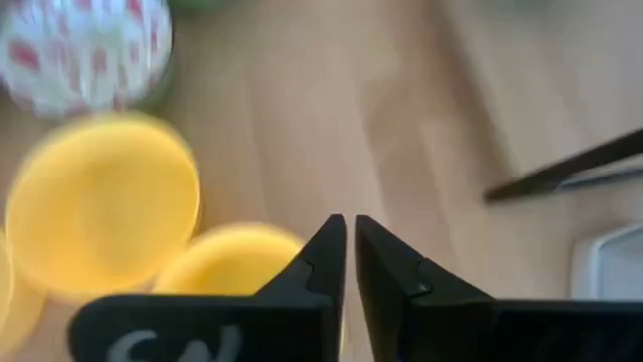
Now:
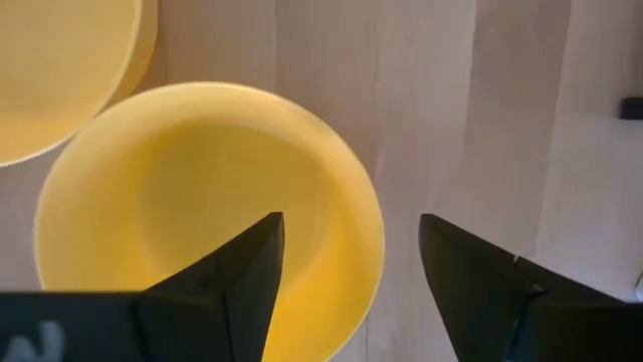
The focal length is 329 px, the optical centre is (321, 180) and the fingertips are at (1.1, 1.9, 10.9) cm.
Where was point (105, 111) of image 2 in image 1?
[188, 249]
